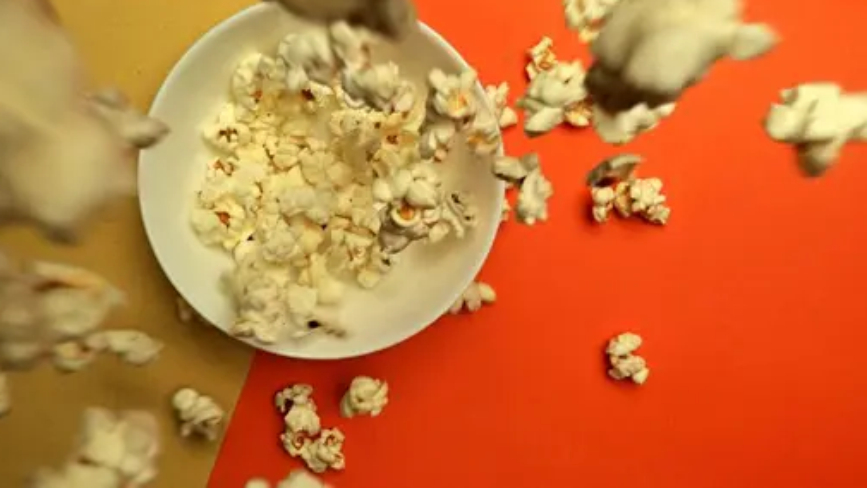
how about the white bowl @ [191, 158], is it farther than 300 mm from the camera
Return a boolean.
True
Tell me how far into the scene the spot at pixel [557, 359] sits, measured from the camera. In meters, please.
Approximately 0.864 m.
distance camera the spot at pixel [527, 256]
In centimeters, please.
Approximately 86.4 cm.
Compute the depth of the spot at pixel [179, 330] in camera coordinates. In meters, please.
It's roughly 0.857 m from the lens.
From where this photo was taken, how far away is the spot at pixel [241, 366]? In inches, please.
Roughly 33.9 in.
